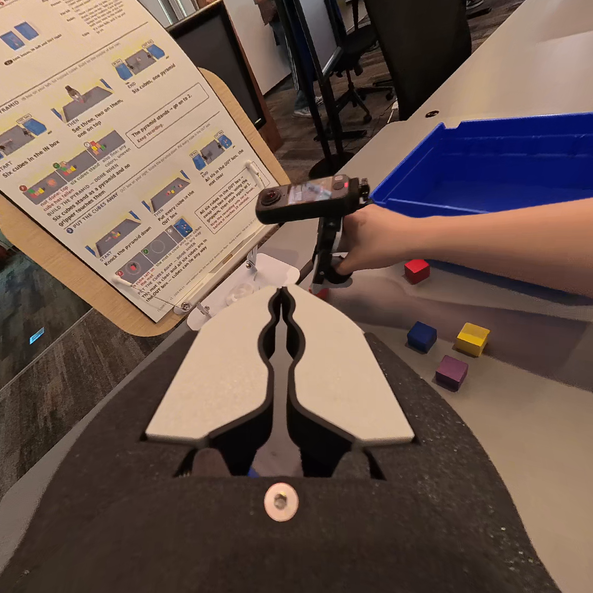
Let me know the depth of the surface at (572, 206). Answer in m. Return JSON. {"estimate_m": 0.247}
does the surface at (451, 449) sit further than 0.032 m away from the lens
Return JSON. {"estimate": true}
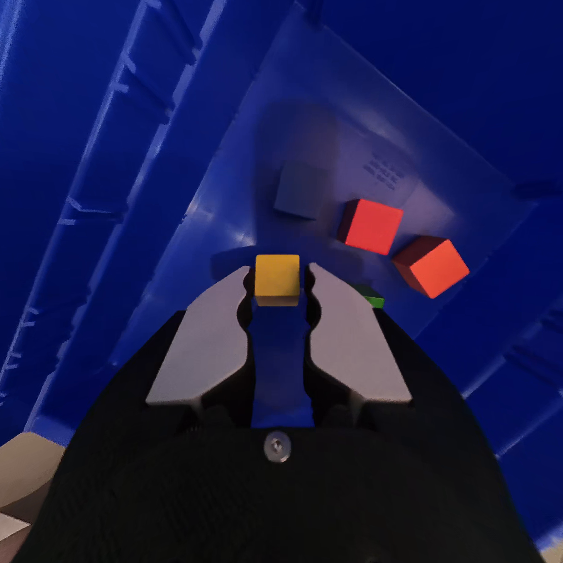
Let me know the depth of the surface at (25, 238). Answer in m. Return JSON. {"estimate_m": 0.073}
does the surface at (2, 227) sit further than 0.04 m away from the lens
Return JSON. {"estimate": true}
